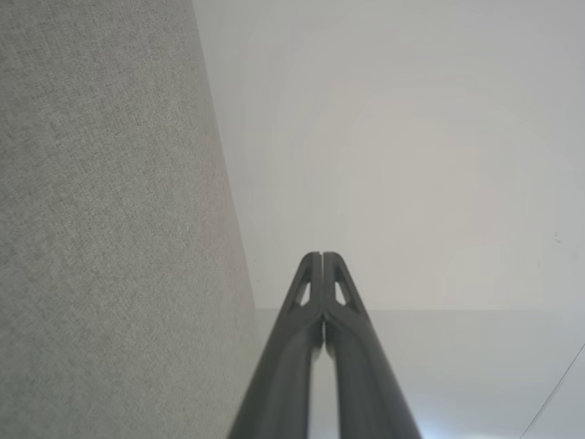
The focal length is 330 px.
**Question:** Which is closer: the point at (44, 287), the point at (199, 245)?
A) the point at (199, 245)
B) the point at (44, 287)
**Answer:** B)

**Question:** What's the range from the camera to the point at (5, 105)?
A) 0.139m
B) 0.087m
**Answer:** A)

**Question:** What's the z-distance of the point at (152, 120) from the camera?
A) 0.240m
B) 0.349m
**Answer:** A)

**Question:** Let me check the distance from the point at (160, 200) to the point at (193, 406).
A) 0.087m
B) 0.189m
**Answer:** B)

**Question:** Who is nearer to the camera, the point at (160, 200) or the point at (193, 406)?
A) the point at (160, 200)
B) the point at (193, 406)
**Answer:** A)

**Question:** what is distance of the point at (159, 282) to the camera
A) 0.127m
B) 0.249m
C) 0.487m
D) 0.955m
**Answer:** B)

